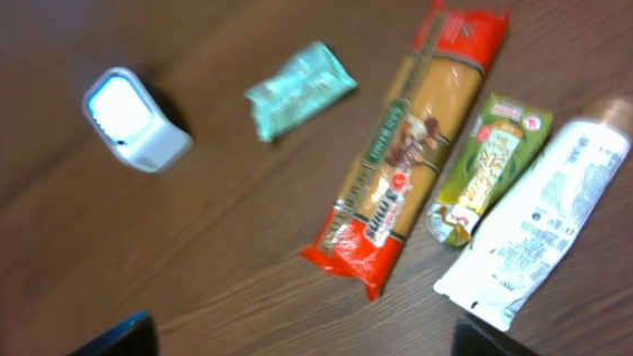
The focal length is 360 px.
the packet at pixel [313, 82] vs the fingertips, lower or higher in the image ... higher
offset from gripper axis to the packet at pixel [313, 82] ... 1 cm to the right, 2 cm up
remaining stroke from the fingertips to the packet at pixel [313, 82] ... 38 cm
